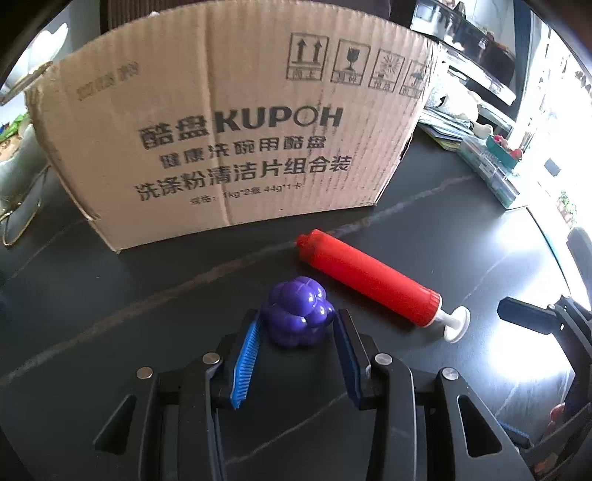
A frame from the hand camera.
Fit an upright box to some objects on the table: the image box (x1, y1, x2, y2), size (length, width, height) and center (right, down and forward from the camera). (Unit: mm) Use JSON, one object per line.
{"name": "red hand pump", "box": [297, 229, 470, 343], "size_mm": [134, 23, 25], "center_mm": [60, 33, 137]}

